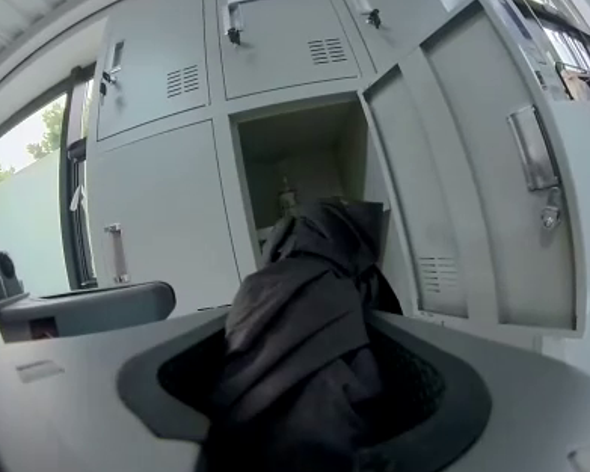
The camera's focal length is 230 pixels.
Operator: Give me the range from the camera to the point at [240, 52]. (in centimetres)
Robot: Maybe 34.9 cm.
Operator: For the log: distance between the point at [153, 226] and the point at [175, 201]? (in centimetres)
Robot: About 6.2 cm, straight-line.
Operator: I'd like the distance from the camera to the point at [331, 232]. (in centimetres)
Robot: Depth: 11.9 cm.
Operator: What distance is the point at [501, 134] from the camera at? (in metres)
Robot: Depth: 0.189 m.
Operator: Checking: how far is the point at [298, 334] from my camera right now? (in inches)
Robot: That's 3.3 in.
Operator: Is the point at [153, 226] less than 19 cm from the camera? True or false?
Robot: false
